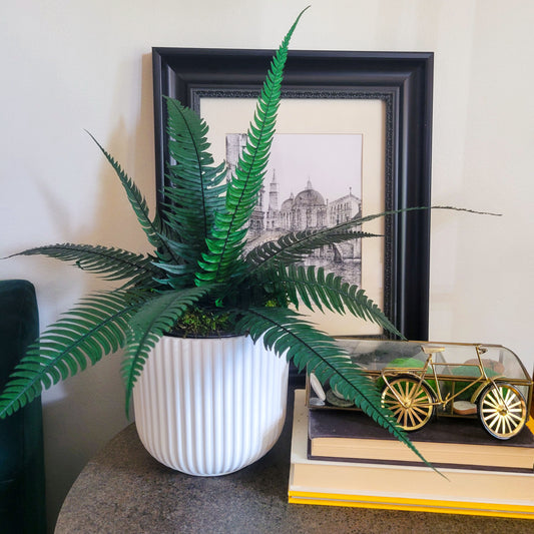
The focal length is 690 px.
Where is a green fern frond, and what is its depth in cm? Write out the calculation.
Pixel: (246, 178)
Edges: (214, 281), (307, 8)
Span in the image = √((307 - 214)² + (281 - 8)²) = 288 px
True span ≈ 25.4 cm
Depth = focal length · true span / span in the image = 690 · 25.4 / 288 = 60.9 cm
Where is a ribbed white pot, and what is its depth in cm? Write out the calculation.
Pixel: (209, 404)
Edges: (135, 418), (286, 388)
Span in the image = √((286 - 135)² + (418 - 388)²) = 154 px
True span ≈ 14.4 cm
Depth = focal length · true span / span in the image = 690 · 14.4 / 154 = 64.5 cm
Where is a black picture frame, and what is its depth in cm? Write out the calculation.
Pixel: (335, 83)
Edges: (156, 47), (429, 213)
Span in the image = √((429 - 156)² + (213 - 47)²) = 320 px
True span ≈ 37.2 cm
Depth = focal length · true span / span in the image = 690 · 37.2 / 320 = 80.2 cm
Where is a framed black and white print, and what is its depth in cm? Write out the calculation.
Pixel: (327, 158)
Edges: (186, 48), (427, 337)
Span in the image = √((427 - 186)² + (337 - 48)²) = 376 px
True span ≈ 44.2 cm
Depth = focal length · true span / span in the image = 690 · 44.2 / 376 = 81.1 cm
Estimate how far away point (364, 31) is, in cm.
80.6
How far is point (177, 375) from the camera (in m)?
0.64
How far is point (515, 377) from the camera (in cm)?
66.8
